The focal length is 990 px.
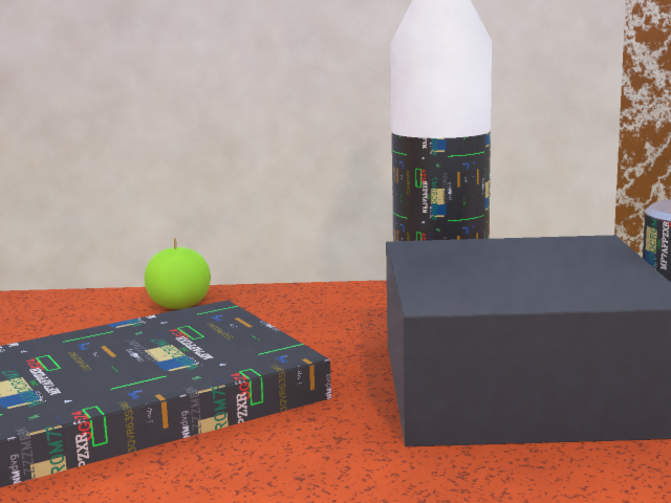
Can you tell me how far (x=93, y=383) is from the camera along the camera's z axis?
66.6 cm

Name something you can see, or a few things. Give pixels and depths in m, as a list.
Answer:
- box [527, 341]: 0.608 m

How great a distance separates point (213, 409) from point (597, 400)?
0.25 metres

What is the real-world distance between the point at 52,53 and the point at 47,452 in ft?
2.60

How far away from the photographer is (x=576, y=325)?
23.84 inches

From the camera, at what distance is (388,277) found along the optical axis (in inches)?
29.86

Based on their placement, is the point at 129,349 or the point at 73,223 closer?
the point at 129,349

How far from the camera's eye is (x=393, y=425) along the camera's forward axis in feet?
2.15

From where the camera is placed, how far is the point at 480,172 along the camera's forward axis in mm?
864

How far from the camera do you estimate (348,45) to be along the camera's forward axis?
4.173 ft

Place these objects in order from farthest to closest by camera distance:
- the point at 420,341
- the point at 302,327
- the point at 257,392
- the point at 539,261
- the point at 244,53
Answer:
the point at 244,53, the point at 302,327, the point at 539,261, the point at 257,392, the point at 420,341

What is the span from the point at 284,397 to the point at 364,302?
24.5 centimetres

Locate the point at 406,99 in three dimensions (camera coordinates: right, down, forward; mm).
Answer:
(61, -131, 849)

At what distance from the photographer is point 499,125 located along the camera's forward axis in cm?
130.0

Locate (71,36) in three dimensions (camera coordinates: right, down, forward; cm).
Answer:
(-33.7, -27.6, 126.7)

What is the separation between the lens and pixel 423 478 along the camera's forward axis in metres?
0.59

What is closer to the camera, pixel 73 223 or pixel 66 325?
pixel 66 325

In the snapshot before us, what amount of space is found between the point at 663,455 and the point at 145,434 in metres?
0.32
